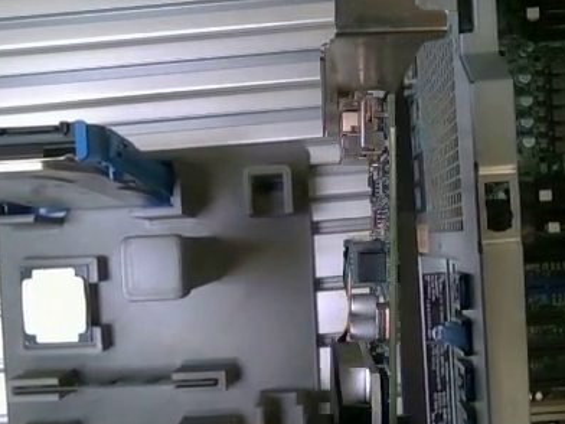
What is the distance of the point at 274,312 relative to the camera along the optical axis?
391 millimetres

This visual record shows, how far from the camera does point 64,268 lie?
0.387 meters

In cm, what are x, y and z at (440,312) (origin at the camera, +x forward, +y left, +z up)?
(36.8, -10.5, -6.6)

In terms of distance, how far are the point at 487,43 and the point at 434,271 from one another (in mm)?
171

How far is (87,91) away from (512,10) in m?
0.293

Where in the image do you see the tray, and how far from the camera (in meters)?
[221,341], 0.391 meters

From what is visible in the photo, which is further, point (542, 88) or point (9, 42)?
point (9, 42)

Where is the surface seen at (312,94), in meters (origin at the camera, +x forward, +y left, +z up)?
(0.404, -0.021, 0.081)

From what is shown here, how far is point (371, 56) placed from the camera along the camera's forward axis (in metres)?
0.148

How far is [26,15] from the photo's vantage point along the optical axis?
1.381 feet

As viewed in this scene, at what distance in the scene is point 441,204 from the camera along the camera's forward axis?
29.3cm

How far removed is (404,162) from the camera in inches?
14.84

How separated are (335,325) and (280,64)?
18.6 centimetres

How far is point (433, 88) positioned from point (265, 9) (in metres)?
0.160

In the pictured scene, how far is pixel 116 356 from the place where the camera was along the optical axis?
1.295 feet

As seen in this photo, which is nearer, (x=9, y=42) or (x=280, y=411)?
(x=280, y=411)

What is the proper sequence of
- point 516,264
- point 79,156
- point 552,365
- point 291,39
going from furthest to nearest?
point 291,39 → point 552,365 → point 79,156 → point 516,264

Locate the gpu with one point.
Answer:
(366,325)

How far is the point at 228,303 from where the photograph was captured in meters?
0.392
